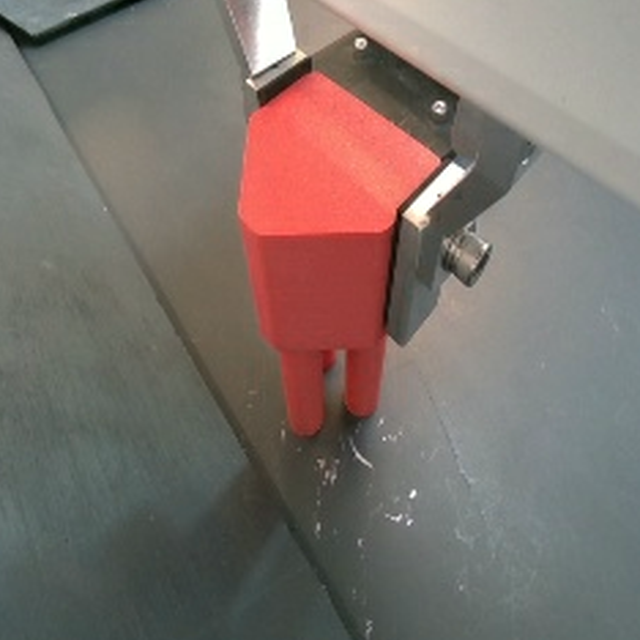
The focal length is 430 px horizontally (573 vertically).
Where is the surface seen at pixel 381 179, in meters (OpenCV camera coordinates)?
(0.016, -0.028, 0.114)

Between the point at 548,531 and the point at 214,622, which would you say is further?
the point at 548,531

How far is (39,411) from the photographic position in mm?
132

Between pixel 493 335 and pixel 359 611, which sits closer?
pixel 359 611

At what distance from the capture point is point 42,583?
0.336 ft

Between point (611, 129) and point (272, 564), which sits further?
point (272, 564)

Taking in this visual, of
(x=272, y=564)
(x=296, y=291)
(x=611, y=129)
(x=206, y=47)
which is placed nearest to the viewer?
(x=611, y=129)

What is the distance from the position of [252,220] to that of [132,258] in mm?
140

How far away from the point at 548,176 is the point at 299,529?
0.216m

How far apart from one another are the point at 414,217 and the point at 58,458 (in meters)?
0.114

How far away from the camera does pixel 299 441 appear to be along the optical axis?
0.622 feet

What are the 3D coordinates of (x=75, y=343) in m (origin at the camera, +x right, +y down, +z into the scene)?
(-0.092, 0.007, 0.159)

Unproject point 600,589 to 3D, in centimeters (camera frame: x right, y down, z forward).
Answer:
(10.7, 7.7, 15.9)

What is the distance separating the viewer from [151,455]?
14.6 cm

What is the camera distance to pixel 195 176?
0.882ft

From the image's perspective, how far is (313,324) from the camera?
0.128 metres

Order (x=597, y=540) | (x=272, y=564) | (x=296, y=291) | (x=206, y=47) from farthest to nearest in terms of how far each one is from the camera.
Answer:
1. (x=206, y=47)
2. (x=597, y=540)
3. (x=272, y=564)
4. (x=296, y=291)

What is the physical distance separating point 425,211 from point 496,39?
0.038 meters

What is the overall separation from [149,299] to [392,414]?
4.84 inches

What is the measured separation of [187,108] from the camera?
0.300 m

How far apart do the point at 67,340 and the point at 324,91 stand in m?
0.115

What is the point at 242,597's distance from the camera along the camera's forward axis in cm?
13.0

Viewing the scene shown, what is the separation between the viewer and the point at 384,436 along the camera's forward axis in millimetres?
189
